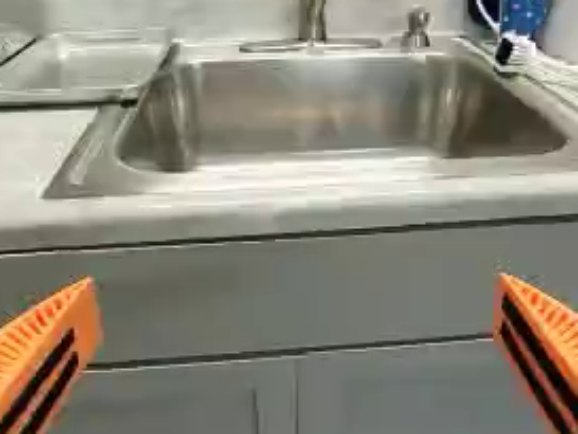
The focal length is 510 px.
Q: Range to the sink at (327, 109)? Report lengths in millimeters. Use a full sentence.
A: The sink at (327, 109) has a depth from the camera of 914 millimeters.
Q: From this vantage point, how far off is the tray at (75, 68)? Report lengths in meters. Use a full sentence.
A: In camera coordinates, the tray at (75, 68) has a depth of 0.800 meters.
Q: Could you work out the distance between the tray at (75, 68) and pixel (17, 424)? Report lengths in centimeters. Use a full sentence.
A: The Euclidean distance from the tray at (75, 68) to pixel (17, 424) measures 77.7 centimeters.
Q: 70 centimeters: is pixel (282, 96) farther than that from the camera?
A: Yep.
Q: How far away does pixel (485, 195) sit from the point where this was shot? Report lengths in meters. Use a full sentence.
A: The range from the camera to pixel (485, 195) is 0.496 meters.
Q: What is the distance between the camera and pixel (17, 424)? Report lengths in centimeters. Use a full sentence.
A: Along the camera's viewing axis, pixel (17, 424) is 13.6 centimeters out.
